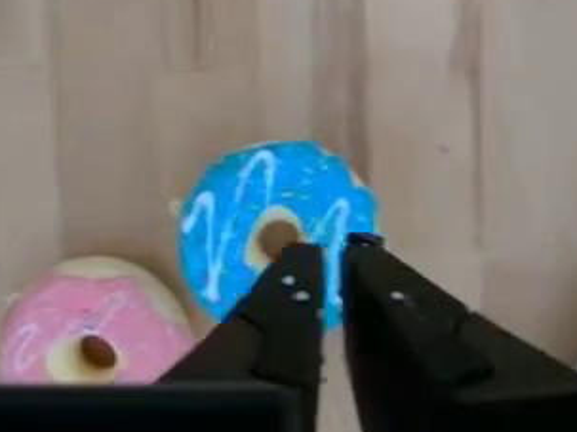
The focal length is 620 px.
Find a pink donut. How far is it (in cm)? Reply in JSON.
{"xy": [96, 322], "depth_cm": 25.3}
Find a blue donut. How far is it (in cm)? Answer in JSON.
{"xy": [280, 179], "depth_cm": 24.1}
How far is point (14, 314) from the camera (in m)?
0.259
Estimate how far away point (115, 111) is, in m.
0.278
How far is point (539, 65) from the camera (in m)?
0.260
